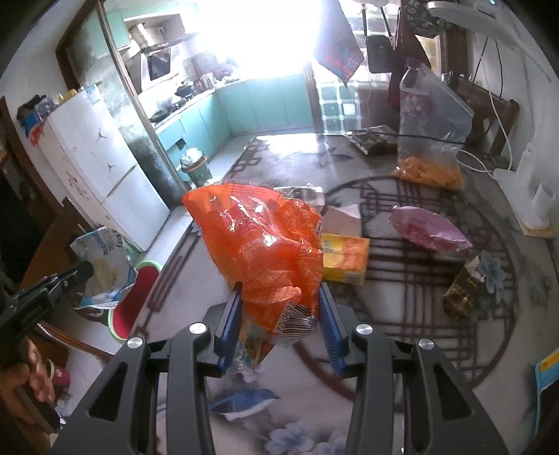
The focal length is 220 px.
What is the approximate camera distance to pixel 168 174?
65.12 inches

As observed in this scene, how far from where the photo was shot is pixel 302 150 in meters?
0.548

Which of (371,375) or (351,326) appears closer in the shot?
(371,375)

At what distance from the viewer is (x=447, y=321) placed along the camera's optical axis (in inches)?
8.17

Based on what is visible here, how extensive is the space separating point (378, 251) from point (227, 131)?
2.824 metres

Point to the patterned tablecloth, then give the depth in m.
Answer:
[401, 314], 0.237 m

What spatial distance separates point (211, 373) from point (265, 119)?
2809mm

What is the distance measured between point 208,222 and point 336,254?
0.650 ft

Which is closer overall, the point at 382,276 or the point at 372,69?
the point at 382,276

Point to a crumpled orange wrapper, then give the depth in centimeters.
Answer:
[265, 237], 11.5 centimeters

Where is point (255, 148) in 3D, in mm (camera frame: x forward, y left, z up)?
(618, 75, 266)

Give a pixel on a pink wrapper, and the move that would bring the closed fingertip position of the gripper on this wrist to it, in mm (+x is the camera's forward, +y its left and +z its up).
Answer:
(429, 233), offset (131, -218, 41)

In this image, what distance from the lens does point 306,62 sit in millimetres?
757

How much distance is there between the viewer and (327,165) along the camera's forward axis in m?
0.480

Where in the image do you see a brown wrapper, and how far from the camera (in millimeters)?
(461, 293), 201 millimeters

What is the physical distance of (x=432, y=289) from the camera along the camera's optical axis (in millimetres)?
243

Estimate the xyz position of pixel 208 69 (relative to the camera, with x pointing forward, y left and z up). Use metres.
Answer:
(2.333, 1.066, 2.462)

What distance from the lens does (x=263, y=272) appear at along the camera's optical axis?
0.358 ft

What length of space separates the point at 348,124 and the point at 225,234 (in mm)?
1128

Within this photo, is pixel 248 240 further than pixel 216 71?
No

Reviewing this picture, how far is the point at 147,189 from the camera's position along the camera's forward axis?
156.1 cm
